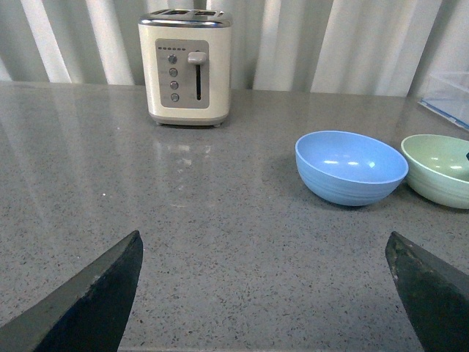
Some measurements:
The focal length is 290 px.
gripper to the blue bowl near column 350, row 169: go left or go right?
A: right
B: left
A
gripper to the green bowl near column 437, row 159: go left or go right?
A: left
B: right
B
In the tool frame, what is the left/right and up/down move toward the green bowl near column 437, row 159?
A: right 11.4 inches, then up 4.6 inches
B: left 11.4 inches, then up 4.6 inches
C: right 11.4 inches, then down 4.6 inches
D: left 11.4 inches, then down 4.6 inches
C
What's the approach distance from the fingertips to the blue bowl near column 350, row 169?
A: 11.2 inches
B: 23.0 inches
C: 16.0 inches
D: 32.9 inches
A
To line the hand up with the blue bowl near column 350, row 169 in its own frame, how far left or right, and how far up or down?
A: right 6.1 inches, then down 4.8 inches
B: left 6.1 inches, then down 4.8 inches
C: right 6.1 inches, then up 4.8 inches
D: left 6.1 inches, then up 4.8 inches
A
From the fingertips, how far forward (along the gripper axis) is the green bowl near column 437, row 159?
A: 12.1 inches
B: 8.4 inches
A
